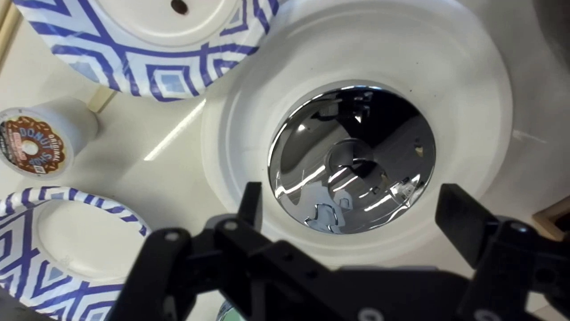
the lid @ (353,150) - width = 12.6 centimetres
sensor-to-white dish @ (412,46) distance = 22.1 centimetres
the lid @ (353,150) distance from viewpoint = 24.5 centimetres
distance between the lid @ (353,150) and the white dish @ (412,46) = 8.2 centimetres
